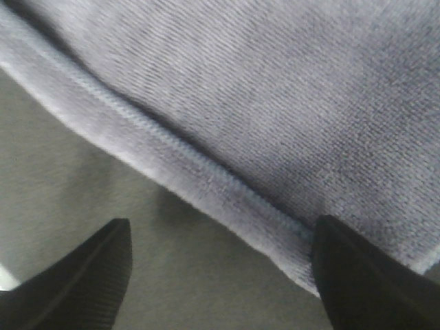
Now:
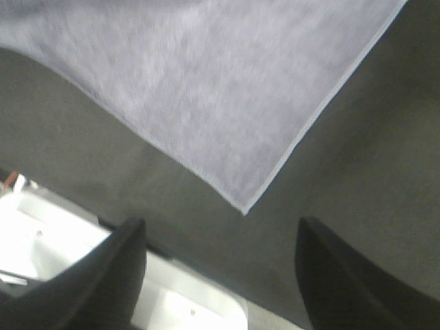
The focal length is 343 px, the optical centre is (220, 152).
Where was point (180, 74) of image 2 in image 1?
out of view
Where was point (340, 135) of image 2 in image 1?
out of view
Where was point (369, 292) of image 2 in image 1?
on the gripper
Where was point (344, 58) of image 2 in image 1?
out of view
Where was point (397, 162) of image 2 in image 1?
out of view
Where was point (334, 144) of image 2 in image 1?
out of view
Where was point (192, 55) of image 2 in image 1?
out of view
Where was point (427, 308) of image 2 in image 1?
on the gripper
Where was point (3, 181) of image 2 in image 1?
out of view
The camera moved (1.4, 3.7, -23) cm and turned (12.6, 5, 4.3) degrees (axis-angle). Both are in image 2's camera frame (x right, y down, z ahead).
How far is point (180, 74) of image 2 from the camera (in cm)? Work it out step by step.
In image 1: out of view, so can't triangulate
Depth by eye: about 35.0 cm
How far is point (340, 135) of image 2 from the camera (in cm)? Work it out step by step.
In image 1: out of view, so can't triangulate
Depth by eye: about 34.9 cm
